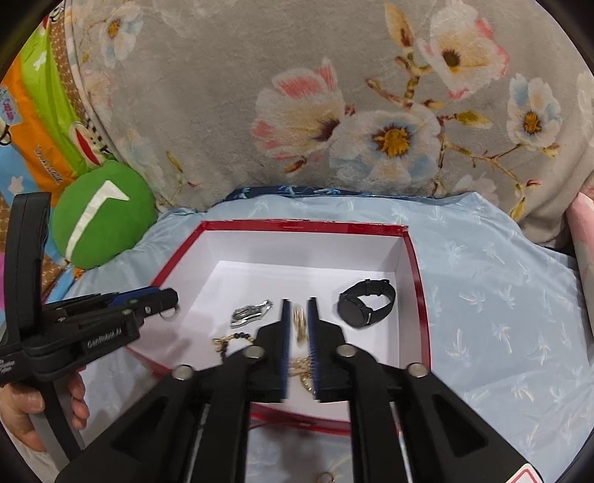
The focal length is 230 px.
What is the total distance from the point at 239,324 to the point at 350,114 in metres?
0.373

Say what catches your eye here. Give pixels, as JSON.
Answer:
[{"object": "gold ring", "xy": [299, 324]}]

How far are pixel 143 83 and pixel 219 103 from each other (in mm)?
200

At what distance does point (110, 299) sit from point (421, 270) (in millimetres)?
412

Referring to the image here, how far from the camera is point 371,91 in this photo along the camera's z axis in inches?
11.73

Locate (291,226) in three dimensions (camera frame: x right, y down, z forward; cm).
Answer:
(-0.7, -2.2, 33.2)

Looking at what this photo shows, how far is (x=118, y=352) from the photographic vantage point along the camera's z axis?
264 millimetres

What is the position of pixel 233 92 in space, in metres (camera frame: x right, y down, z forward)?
(-0.112, -0.262, 0.332)

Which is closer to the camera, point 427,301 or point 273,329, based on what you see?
point 273,329

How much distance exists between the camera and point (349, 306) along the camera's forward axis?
0.884ft

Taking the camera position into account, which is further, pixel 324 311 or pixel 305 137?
pixel 305 137

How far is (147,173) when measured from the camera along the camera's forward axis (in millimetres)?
523

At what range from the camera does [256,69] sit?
29.5cm

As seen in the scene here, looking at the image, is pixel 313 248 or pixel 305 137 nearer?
pixel 313 248

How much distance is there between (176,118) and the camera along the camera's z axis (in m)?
0.384

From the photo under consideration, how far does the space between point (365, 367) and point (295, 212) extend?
1.215ft

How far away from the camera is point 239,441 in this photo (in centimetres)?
3.9

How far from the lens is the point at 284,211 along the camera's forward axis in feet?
1.406
